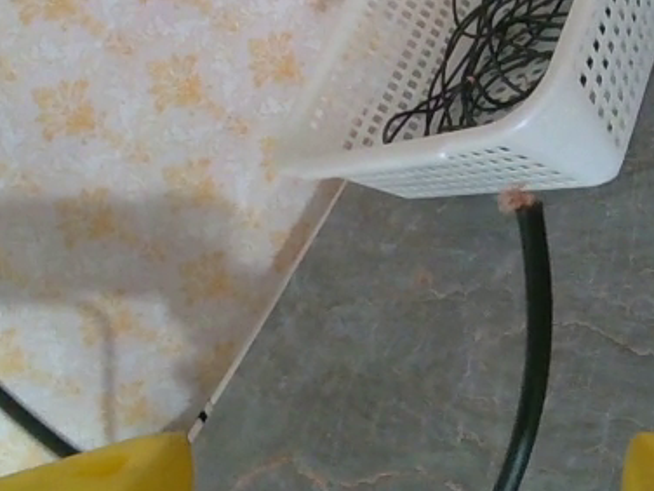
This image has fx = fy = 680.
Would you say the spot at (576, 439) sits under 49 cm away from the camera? Yes.
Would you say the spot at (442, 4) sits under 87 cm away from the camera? Yes.
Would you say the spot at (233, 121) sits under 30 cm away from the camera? No.
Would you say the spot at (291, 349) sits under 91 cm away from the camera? Yes.
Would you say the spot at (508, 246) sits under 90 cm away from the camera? Yes.
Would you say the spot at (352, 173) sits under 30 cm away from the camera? No.
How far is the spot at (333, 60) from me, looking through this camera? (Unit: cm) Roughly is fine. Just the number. 51
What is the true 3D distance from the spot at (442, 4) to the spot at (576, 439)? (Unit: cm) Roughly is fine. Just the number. 38
